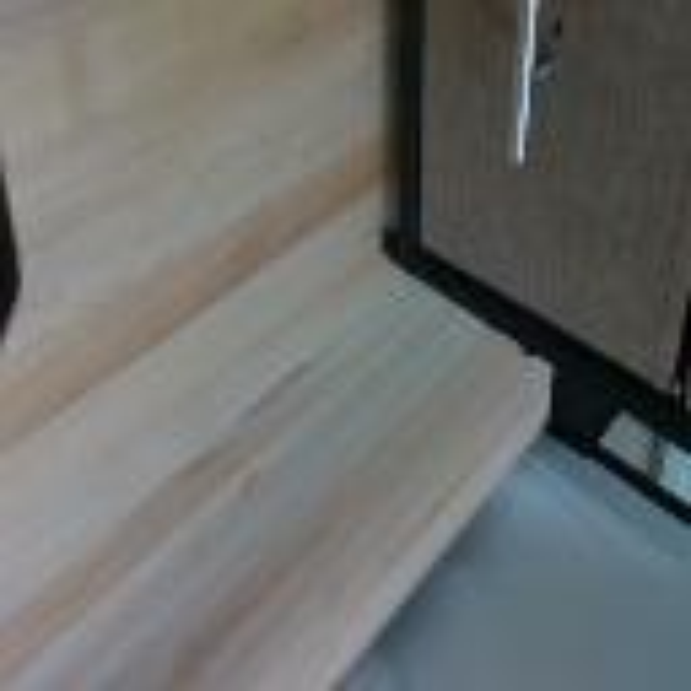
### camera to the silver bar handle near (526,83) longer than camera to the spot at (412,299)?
no

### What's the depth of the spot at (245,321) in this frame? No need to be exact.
The spot at (245,321) appears at a camera distance of 18 in.

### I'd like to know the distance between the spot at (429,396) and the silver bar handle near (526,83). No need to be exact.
As the crow flies, the spot at (429,396) to the silver bar handle near (526,83) is 12 in.

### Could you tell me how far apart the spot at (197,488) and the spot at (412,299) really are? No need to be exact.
The spot at (197,488) and the spot at (412,299) sit about 9 in from each other.

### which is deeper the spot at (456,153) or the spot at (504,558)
As for the spot at (456,153) and the spot at (504,558), the farther away is the spot at (504,558).

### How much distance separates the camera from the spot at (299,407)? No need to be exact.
The spot at (299,407) lies at roughly 20 in from the camera.

